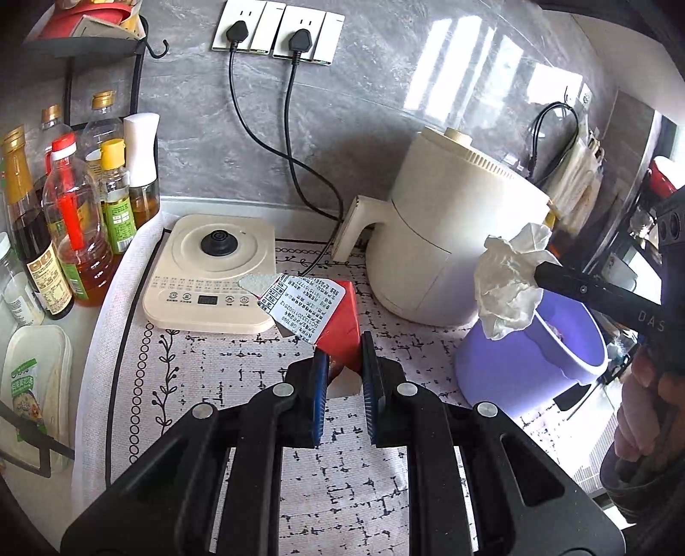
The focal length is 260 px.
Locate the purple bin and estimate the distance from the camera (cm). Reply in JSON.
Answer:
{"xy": [552, 342], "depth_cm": 17.8}

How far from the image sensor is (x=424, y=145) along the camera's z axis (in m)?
0.292

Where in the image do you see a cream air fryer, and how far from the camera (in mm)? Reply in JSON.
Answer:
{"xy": [454, 239], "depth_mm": 287}

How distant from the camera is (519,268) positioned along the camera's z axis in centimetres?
14.0

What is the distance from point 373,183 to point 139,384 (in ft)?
1.530

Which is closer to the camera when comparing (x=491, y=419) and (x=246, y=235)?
(x=491, y=419)

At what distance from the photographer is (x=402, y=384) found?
0.264 ft

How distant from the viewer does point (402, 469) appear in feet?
0.698

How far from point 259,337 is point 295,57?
1.232ft

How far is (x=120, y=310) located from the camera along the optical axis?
0.237 metres

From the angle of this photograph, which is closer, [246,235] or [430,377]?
[430,377]

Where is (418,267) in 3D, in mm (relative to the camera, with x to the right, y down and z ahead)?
(97, -9, 324)

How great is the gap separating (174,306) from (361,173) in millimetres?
359

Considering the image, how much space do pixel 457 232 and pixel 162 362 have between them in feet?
1.194

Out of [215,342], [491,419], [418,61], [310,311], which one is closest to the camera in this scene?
[491,419]

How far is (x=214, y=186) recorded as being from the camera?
0.386 metres

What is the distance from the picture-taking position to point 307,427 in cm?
6.8

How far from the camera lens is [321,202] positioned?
1.493ft

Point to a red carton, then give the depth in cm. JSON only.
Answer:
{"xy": [338, 325], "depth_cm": 10.6}

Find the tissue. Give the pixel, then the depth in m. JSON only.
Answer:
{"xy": [509, 282], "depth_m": 0.139}

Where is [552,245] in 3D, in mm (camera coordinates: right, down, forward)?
(663, -90, 629)
